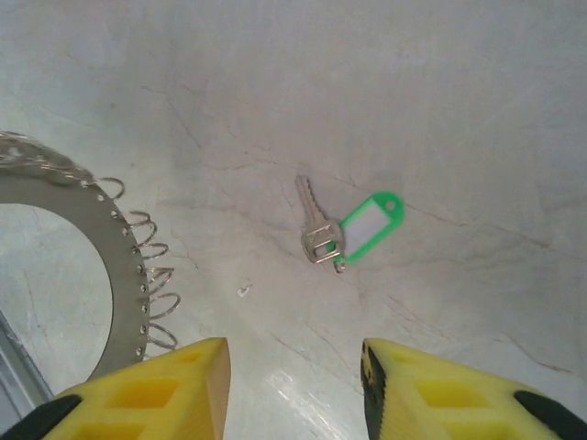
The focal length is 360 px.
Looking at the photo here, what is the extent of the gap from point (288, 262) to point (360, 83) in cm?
11.4

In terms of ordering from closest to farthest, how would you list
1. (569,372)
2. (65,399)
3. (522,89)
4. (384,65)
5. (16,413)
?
(65,399)
(569,372)
(522,89)
(384,65)
(16,413)

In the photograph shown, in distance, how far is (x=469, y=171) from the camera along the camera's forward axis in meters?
0.18

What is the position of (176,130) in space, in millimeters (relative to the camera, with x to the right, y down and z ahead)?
(-82, -66, 263)

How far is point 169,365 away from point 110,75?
0.984 feet

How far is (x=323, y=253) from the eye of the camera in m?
0.21

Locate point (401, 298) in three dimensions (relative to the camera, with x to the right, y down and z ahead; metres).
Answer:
(0.058, 0.040, 0.186)

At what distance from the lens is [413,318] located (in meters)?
0.18

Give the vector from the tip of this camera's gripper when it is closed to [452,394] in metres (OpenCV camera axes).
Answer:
(0.031, -0.001, -0.022)

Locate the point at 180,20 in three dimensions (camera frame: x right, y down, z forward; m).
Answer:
(-0.085, -0.157, 0.279)

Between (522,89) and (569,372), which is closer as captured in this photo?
(569,372)

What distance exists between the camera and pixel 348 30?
22.2 centimetres

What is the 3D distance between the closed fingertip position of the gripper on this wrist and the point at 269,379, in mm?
128

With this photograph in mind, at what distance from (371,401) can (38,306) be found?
0.31 meters

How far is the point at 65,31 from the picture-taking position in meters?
0.34

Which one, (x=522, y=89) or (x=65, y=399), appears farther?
(x=522, y=89)

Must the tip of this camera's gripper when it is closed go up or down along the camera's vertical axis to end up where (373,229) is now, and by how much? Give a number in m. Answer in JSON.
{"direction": "up", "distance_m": 0.030}

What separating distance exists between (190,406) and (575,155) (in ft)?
0.64

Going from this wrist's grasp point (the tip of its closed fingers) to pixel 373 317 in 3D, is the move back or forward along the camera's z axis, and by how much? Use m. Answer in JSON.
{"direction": "forward", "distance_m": 0.097}

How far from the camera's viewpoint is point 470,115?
18.7 centimetres

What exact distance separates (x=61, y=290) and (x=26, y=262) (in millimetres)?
53

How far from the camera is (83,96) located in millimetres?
310

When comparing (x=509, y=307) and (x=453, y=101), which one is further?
(x=453, y=101)

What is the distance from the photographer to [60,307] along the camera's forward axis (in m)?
0.28

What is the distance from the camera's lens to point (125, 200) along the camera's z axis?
0.27 m

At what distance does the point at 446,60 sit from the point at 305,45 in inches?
3.43

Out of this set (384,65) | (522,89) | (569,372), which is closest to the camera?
(569,372)
